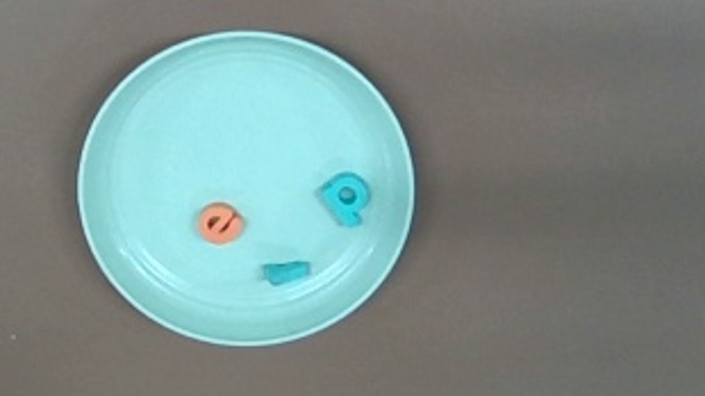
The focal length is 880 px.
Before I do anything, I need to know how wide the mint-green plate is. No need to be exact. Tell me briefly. The mint-green plate is roughly 198 millimeters across.
